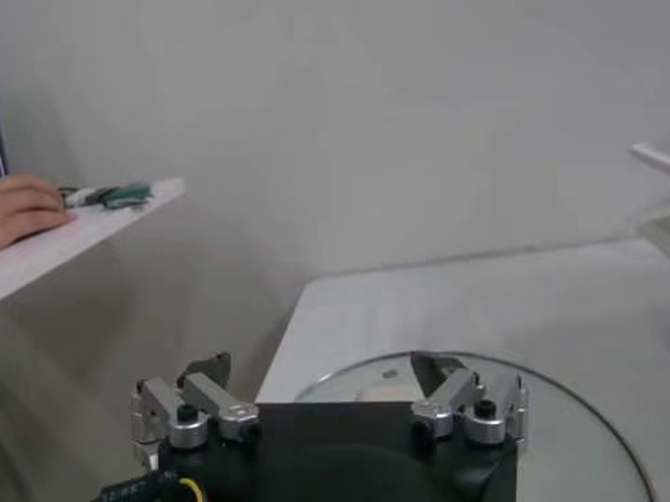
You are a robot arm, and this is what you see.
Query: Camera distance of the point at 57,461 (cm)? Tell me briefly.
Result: Around 97.3cm.
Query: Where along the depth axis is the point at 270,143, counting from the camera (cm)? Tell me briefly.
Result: Roughly 64.8cm from the viewpoint.
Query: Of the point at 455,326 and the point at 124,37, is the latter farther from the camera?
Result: Yes.
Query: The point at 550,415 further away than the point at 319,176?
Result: No.
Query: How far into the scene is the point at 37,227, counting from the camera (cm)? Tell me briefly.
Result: 39.5cm from the camera.
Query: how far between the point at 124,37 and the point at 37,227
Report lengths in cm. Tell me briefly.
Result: About 36.5cm, straight-line.
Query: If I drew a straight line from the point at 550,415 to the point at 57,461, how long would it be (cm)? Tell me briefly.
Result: About 107.3cm, straight-line.
